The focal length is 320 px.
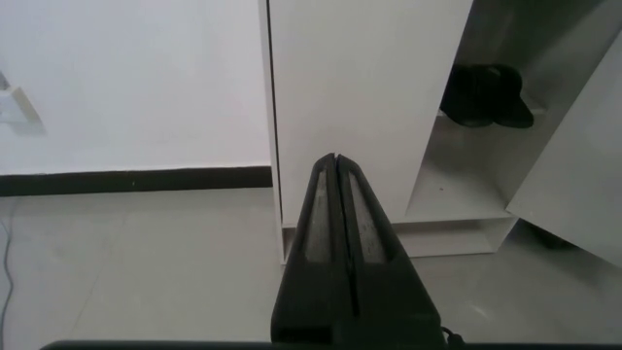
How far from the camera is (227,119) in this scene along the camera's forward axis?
708 millimetres

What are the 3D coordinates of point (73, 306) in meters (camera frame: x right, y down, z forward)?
(-0.458, 0.248, 0.609)

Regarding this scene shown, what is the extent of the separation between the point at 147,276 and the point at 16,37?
506 millimetres

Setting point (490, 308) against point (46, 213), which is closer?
point (490, 308)

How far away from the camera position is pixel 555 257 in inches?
27.97

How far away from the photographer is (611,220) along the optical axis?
0.499 metres

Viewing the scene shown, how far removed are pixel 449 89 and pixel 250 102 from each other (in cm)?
39.6

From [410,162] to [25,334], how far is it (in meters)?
0.749

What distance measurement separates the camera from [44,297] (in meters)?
0.623

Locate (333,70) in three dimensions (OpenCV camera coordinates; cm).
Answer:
(2.9, -13.0, 37.9)

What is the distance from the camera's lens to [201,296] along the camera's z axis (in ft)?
2.053

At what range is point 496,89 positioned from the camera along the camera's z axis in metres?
0.538

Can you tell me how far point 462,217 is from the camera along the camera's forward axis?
61.1cm

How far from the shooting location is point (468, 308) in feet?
2.035

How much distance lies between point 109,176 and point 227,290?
0.428m

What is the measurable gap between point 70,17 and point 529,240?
1054mm

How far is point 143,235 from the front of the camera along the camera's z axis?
725 millimetres

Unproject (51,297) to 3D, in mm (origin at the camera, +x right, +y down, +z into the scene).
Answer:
(-511, 234, 623)

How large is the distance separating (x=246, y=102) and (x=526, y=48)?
1.799 feet
